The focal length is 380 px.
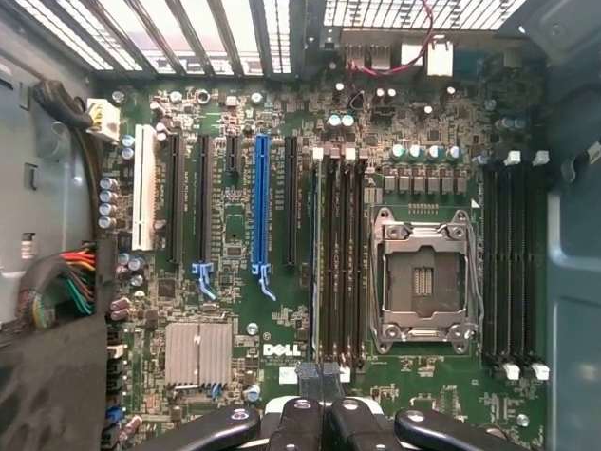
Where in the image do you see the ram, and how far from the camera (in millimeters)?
[316,268], 253 millimeters

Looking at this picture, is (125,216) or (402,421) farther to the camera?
(125,216)

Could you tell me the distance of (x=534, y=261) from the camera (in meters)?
0.27

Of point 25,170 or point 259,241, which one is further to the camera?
point 259,241

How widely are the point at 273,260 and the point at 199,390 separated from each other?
0.348ft

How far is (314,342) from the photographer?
24.6cm

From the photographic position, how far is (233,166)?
26.1 centimetres

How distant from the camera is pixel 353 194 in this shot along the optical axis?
10.55 inches

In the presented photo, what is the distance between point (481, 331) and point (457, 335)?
1.9cm

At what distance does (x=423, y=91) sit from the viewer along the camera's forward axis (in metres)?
0.27

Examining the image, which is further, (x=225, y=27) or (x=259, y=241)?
(x=259, y=241)

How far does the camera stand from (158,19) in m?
0.20

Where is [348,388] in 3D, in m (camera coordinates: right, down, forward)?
(0.035, 0.117, 0.264)

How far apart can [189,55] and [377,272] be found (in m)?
0.19

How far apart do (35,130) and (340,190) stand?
0.624 feet

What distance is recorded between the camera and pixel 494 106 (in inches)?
10.74

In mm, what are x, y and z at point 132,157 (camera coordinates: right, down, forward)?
(-118, -48, 261)

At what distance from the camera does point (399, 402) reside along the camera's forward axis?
0.869ft
